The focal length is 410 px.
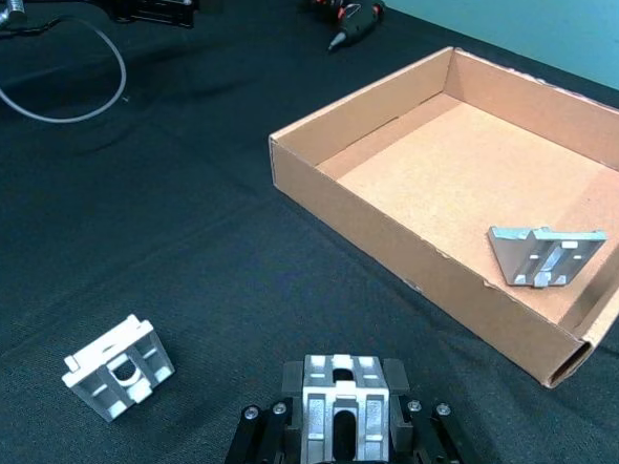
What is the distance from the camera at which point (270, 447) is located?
11.8cm

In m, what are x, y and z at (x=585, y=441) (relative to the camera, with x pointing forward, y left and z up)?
(0.175, -0.119, -0.090)

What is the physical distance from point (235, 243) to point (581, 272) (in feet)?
0.666

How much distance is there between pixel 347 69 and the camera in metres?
0.407

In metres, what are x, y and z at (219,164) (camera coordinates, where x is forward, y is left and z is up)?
(0.303, 0.066, 0.050)

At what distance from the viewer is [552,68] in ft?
1.360

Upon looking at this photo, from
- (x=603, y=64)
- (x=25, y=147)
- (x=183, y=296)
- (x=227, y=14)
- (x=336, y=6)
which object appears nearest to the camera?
(x=183, y=296)

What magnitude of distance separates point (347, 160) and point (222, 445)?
0.670 feet

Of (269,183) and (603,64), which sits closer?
(269,183)

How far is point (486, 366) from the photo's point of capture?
198 millimetres

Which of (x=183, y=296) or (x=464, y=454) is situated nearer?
(x=464, y=454)

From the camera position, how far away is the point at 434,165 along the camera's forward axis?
30.1 cm

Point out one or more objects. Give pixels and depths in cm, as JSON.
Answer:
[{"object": "silver angle iron", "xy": [341, 401], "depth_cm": 14.0}]

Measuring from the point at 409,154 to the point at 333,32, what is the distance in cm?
24.0

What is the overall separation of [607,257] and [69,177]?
0.354m

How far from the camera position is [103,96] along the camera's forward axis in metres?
0.366

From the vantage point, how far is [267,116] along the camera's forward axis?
13.72 inches

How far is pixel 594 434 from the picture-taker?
17.8 centimetres
